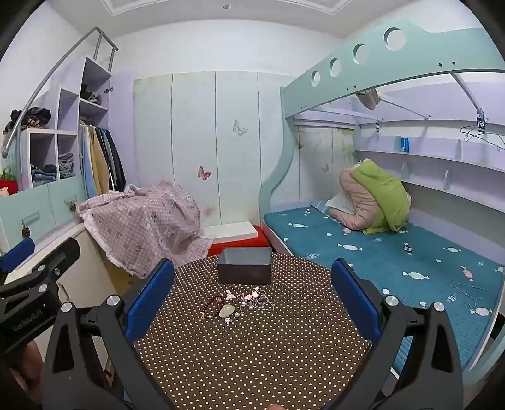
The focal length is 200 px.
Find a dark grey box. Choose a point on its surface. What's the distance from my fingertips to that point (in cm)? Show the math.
Where the fingertips would meet: pixel (254, 259), depth ~ 12.9 cm
Dark grey box: pixel (239, 265), depth ~ 48.4 cm
Forward = object depth - fingertip depth = 48.4 - 12.9 = 35.5 cm
Right of the fingertips ~ -3.5 cm
Down from the fingertips ~ 11.8 cm
Total distance = sqrt(forward**2 + right**2 + down**2) = sqrt(35.5**2 + (-3.5)**2 + 11.8**2) = 37.6 cm
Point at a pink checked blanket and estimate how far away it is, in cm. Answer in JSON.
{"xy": [139, 226], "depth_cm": 91.9}
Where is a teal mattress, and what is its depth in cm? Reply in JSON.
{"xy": [384, 262], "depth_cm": 91.6}
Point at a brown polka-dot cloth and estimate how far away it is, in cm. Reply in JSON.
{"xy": [295, 355], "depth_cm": 27.0}
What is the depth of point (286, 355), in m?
0.27
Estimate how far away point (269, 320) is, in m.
0.37
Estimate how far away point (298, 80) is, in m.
1.28
